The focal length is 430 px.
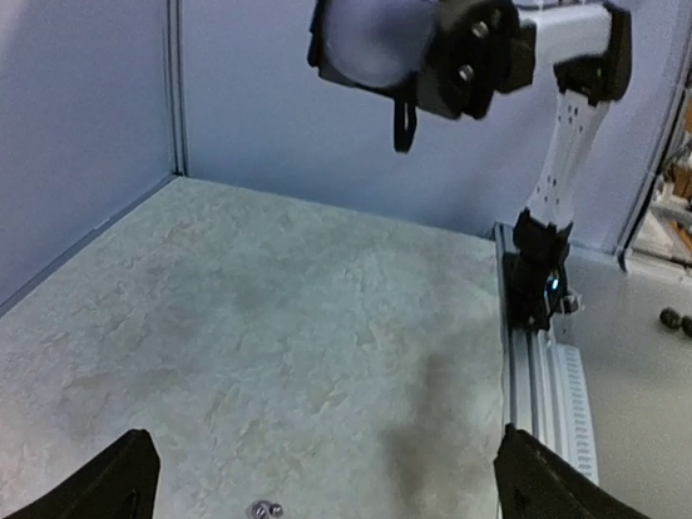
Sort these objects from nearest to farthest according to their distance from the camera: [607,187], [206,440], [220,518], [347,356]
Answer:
[220,518] → [206,440] → [347,356] → [607,187]

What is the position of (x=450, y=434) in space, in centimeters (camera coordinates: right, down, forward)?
(12.0, 19.9, 45.0)

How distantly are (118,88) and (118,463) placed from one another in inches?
31.86

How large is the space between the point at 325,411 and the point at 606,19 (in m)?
0.543

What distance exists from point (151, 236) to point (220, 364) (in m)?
0.330

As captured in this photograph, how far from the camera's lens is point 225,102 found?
0.858 metres

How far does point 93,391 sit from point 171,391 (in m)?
0.099

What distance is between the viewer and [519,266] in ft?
2.092

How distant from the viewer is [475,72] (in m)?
0.175

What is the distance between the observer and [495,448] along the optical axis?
0.435 m

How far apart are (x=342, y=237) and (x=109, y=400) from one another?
47.7 cm

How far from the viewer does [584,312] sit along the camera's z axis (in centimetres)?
64.3

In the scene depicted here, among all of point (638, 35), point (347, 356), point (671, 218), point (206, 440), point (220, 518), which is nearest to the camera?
point (220, 518)

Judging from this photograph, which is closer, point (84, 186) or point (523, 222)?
point (523, 222)

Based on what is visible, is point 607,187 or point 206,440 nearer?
point 206,440

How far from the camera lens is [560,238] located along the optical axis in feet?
1.859

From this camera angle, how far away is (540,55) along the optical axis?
0.322 meters

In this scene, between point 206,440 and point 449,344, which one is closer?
point 206,440

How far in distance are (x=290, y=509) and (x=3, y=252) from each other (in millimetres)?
559

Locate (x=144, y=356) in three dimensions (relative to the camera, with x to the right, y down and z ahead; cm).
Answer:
(-25.3, 12.6, 49.0)

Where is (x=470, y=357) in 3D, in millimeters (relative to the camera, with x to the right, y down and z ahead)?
(168, 133, 549)

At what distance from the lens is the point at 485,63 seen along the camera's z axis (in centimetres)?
17.6

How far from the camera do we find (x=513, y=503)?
88mm
